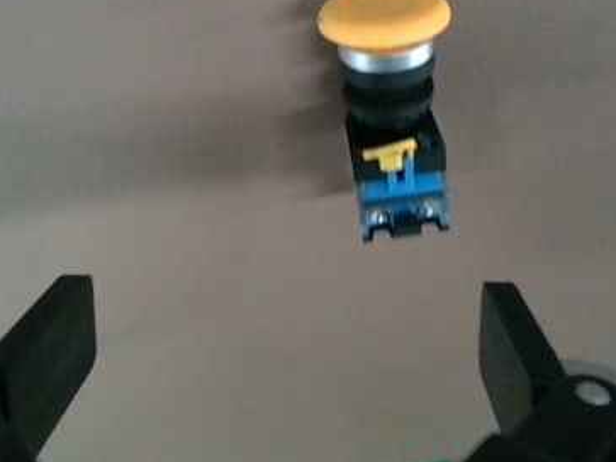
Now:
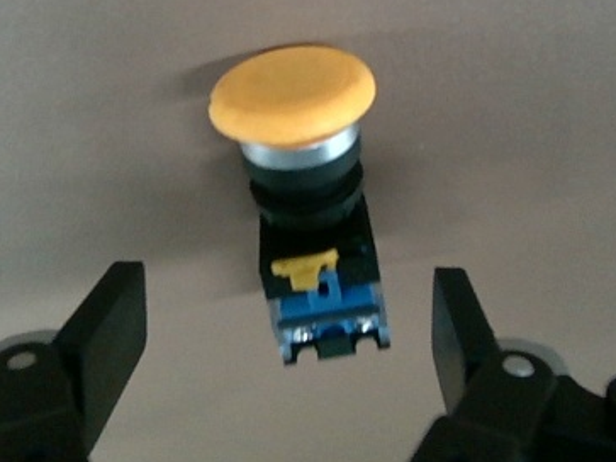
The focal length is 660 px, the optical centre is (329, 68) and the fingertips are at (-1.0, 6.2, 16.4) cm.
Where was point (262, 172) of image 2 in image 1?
[358, 75]
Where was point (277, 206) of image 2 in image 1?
[367, 104]
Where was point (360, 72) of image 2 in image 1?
out of view
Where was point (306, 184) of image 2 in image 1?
[394, 85]
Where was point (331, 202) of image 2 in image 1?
[412, 102]
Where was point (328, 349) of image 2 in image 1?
[399, 229]
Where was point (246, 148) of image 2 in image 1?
[346, 56]
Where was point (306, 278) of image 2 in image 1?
[392, 160]
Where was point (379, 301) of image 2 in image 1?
[443, 188]
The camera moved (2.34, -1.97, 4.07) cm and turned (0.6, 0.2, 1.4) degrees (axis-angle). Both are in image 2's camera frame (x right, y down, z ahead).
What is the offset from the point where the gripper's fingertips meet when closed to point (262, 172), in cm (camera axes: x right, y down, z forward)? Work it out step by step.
In image 1: (358, 75)
Lens distortion: small
Corrected for the turn = (358, 75) rotated by (-0.6, -0.2, -1.4) degrees = (356, 81)
Parallax in x = 356 − 262 = 94 px
Pixels from centre = 356 − 329 = 27 px
Depth = (focal length × move right − pixels from centre × move ahead) ÷ parallax = (660 × 2.34 − 27 × 4.07) ÷ 94 = (1544.4 − 109.89) ÷ 94 = 1434.51 ÷ 94 = 15.3 cm
Right of the camera = (x − centre x) × depth ÷ focal length = (262 − 329) × 15.3 ÷ 660 = -1.6 cm
Down from the camera = (y − centre y) × depth ÷ focal length = (172 − 68) × 15.3 ÷ 660 = 2.4 cm
From the fingertips = (right, down, depth) − fingertips = (-1.6, 2.4, 15.3) − (-1.0, 6.2, 16.4) = (-0.6, -3.8, -1.1) cm
Between the fingers? no
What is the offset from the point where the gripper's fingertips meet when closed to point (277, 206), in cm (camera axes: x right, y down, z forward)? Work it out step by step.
In image 1: (367, 104)
Lens distortion: small
Corrected for the turn = (367, 104) rotated by (-0.6, -0.2, -1.4) degrees = (366, 110)
Parallax in y = 110 − 206 = -96 px
Pixels from centre = 110 − 68 = 42 px
Depth = (focal length × move down − pixels from centre × move ahead) ÷ parallax = (660 × (-1.97) − 42 × 4.07) ÷ (-96) = (-1300.2 − 170.94) ÷ (-96) = -1471.14 ÷ (-96) = 15.3 cm
Right of the camera = (x − centre x) × depth ÷ focal length = (277 − 329) × 15.3 ÷ 660 = -1.2 cm
Down from the camera = (y − centre y) × depth ÷ focal length = (206 − 68) × 15.3 ÷ 660 = 3.2 cm
From the fingertips = (right, down, depth) − fingertips = (-1.2, 3.2, 15.3) − (-1.0, 6.2, 16.4) = (-0.2, -3.0, -1.1) cm
Between the fingers? no
